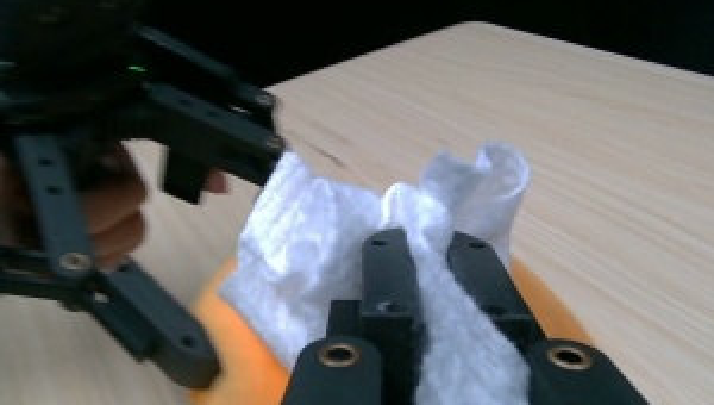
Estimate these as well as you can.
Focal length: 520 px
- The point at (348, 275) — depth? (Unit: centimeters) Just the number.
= 9.6
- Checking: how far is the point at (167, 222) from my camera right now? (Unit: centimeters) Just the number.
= 36.8
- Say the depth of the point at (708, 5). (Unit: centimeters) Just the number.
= 142.5
